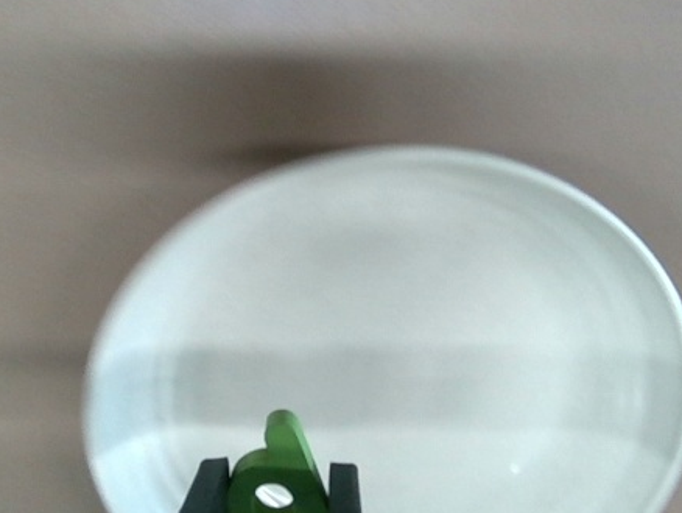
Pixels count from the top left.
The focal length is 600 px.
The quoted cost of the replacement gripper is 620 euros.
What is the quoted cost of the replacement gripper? 620 euros
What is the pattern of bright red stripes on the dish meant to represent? The dish has no red stripes; it is plain and pale.
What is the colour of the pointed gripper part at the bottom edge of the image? Green
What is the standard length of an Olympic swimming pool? 50 metres
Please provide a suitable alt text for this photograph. A close view from a gripper camera shows a round, smooth dish resting on a plain surface.
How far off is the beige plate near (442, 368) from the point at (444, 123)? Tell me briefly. Approximately 3.3 inches.
